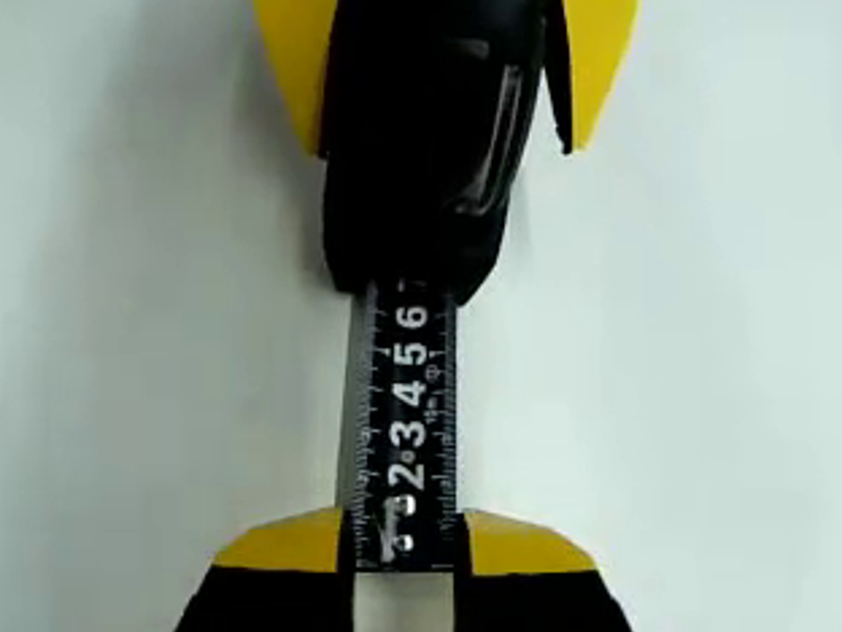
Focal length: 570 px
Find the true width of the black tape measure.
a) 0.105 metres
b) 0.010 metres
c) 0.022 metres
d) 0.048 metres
c) 0.022 metres
